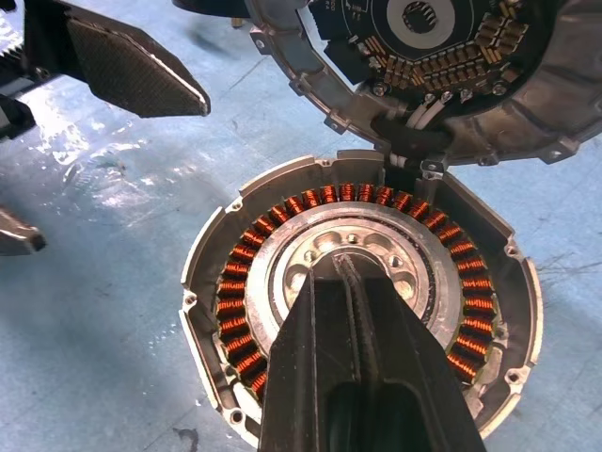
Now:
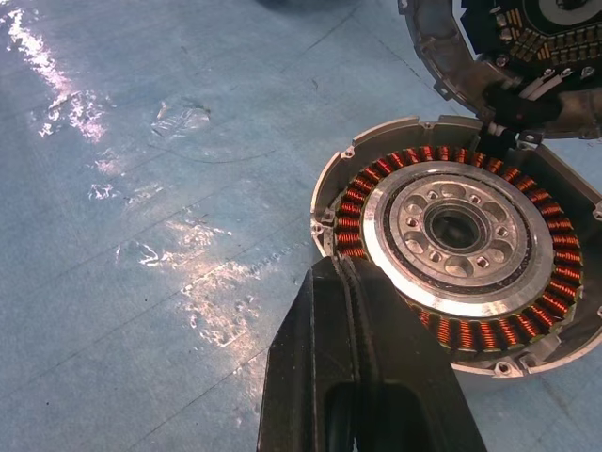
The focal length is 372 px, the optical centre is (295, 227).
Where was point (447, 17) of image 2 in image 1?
[309, 51]
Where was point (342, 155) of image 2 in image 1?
[228, 209]
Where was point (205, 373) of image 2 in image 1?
out of view
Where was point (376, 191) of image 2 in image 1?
[264, 246]
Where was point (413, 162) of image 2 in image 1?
[311, 206]
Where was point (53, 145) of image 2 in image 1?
out of view
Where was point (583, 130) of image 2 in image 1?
[479, 157]
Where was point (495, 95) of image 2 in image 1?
[382, 126]
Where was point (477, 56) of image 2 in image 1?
[355, 86]
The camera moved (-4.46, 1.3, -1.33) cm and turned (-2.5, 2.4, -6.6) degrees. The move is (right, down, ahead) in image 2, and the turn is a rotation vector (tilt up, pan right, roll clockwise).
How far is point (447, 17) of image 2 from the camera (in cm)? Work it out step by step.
Same point in image 1: (309, 51)
Lens distortion: small
Without the rotation = (309, 51) rotated by (2.5, -2.4, 6.6) degrees = (315, 33)
Disparity in x = 315 − 447 = -132 px
Pixels from centre = 315 − 295 = 20 px
Depth = (focal length × move right − pixels from centre × move ahead) / disparity = (372 × (-4.46) − 20 × (-1.33)) / (-132) = (-1659.12 − (-26.6)) / (-132) = -1632.52 / (-132) = 12.4 cm
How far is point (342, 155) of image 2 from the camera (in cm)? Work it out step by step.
Same point in image 1: (228, 209)
Lens distortion: small
Without the rotation = (228, 209) rotated by (2.5, -2.4, 6.6) degrees = (215, 184)
Disparity in x = 215 − 342 = -127 px
Pixels from centre = 215 − 295 = -80 px
Depth = (focal length × move right − pixels from centre × move ahead) / disparity = (372 × (-4.46) − (-80) × (-1.33)) / (-127) = (-1659.12 − 106.4) / (-127) = -1765.52 / (-127) = 13.9 cm
